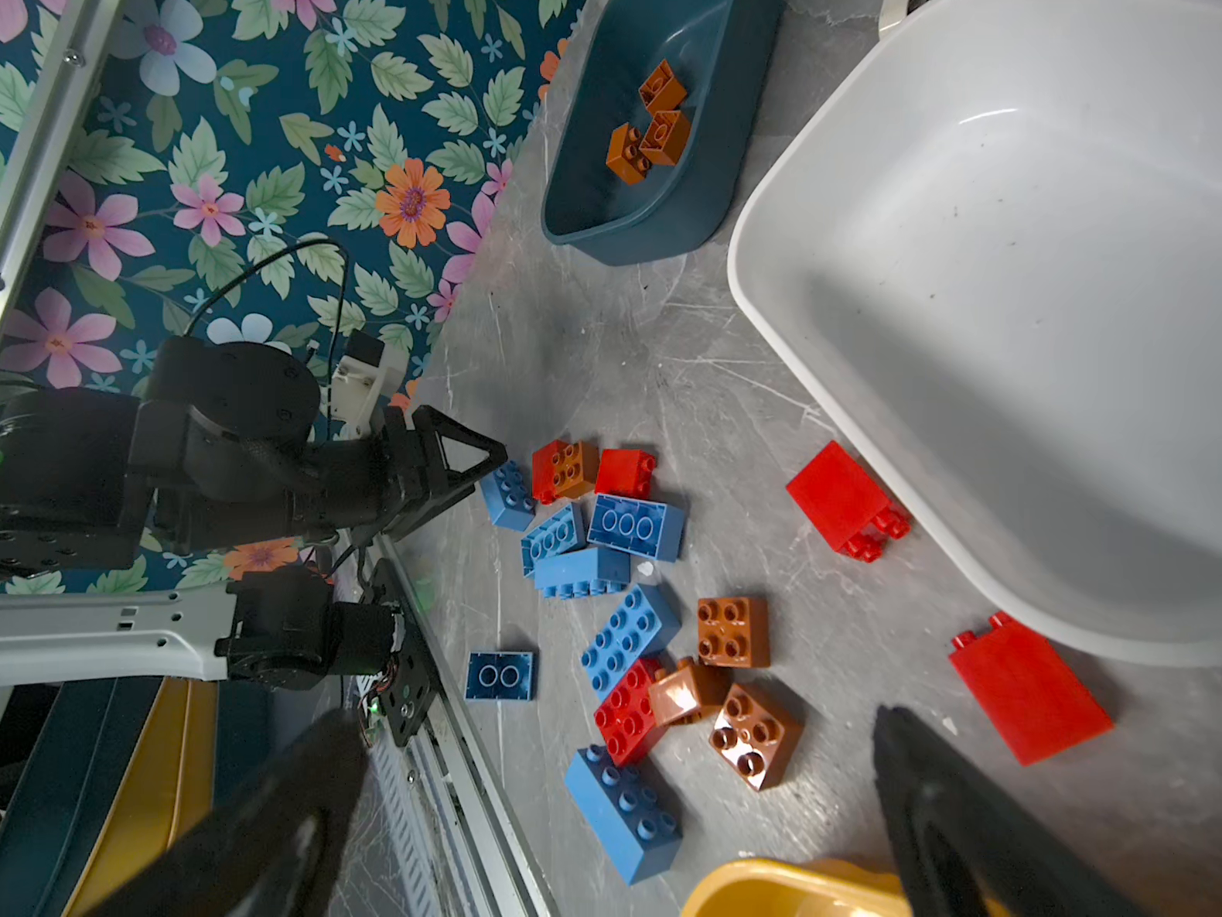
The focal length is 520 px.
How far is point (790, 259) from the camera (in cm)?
28.4
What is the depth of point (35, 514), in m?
0.241
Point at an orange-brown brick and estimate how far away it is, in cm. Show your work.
Position in the image: (730, 618)
Edges: (698, 632), (768, 632)
Span in pixels = 768 - 698 = 70 px
Real span ≈ 3.6 cm
Depth = focal length × real span / span in pixels = 520 × 3.6 / 70 = 26.7 cm
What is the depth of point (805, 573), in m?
0.268
